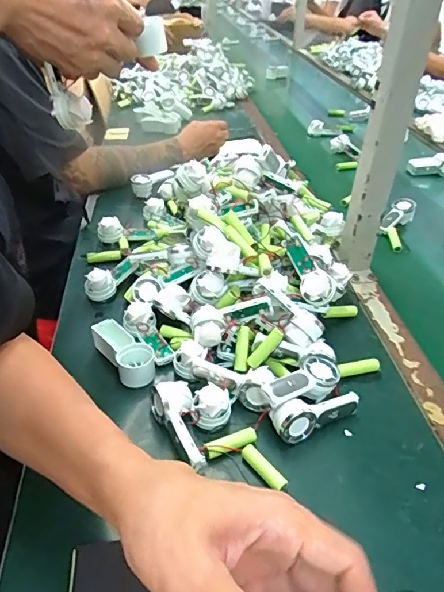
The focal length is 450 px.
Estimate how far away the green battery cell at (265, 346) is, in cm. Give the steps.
Endpoints: (280, 330), (249, 368)
True span ≈ 5.2 cm
Span in the image = √((280 - 249)² + (368 - 330)²) = 49 px
Depth = focal length · true span / span in the image = 450 · 5.2 / 49 = 47.8 cm
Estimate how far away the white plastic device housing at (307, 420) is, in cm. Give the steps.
Endpoints: (276, 433), (354, 392)
True span ≈ 8.8 cm
Span in the image = √((354 - 276)² + (433 - 392)²) = 88 px
Depth = focal length · true span / span in the image = 450 · 8.8 / 88 = 45.0 cm
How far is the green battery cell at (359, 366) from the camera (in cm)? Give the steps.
Endpoints: (338, 371), (380, 363)
True span ≈ 4.8 cm
Span in the image = √((380 - 338)² + (371 - 363)²) = 43 px
Depth = focal length · true span / span in the image = 450 · 4.8 / 43 = 50.2 cm
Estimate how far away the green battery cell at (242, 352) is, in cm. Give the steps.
Endpoints: (244, 325), (239, 372)
True span ≈ 5.2 cm
Span in the image = √((244 - 239)² + (372 - 325)²) = 47 px
Depth = focal length · true span / span in the image = 450 · 5.2 / 47 = 49.8 cm
